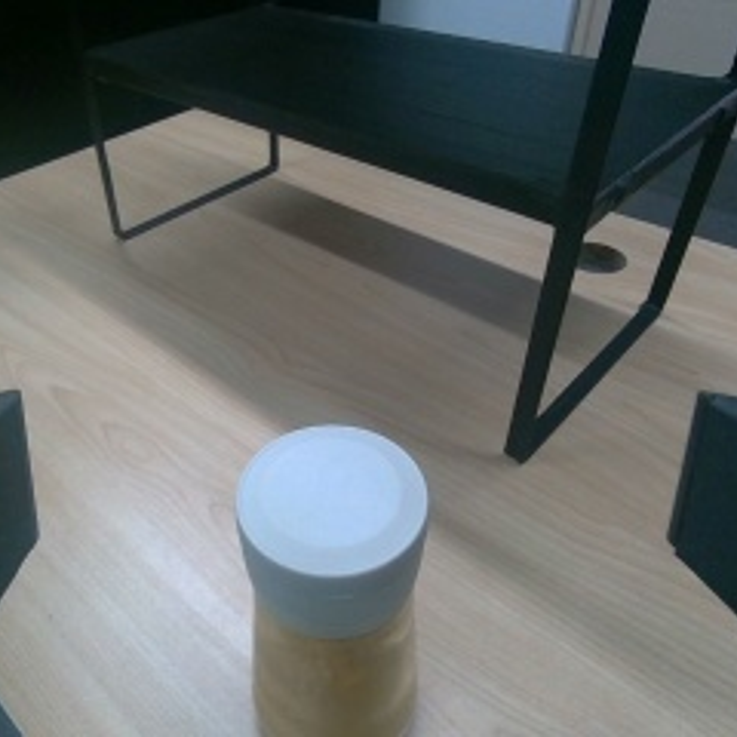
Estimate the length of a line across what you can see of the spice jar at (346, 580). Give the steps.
Actual span ≈ 5.7 cm
Opposite edges: (250, 580), (416, 580)
Span in pixels = 416 - 250 = 166 px
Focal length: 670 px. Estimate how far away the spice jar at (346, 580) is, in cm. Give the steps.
Depth = focal length × actual span / span in pixels = 670 × 5.7 / 166 = 23.0 cm
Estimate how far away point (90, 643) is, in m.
0.37
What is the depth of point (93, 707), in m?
0.34
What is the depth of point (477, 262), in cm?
64.6
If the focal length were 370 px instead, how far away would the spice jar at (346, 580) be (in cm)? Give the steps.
Depth = focal length × actual span / span in pixels = 370 × 5.7 / 166 = 12.7 cm
